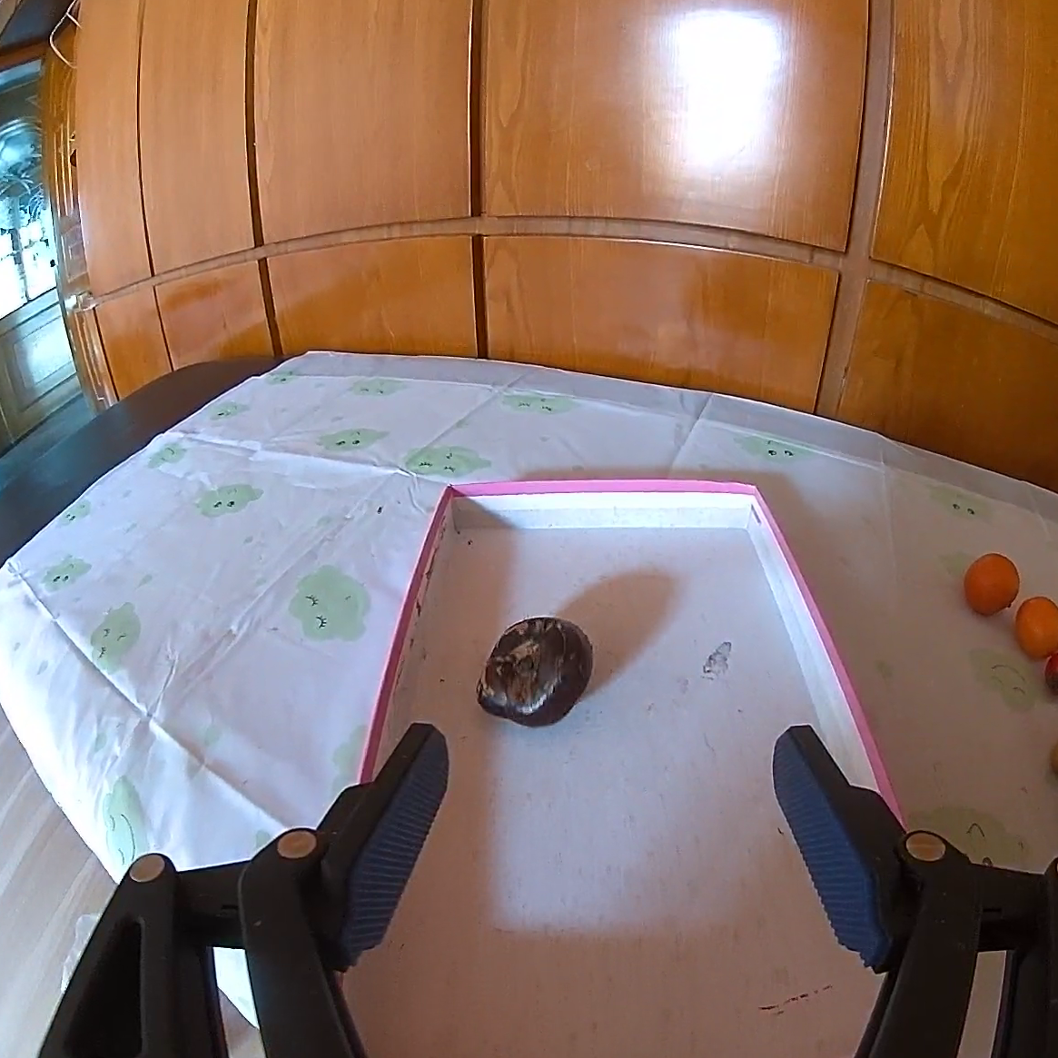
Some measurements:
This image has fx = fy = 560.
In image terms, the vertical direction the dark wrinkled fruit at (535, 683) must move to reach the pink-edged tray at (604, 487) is up.
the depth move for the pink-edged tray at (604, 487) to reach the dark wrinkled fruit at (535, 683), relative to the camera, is closer
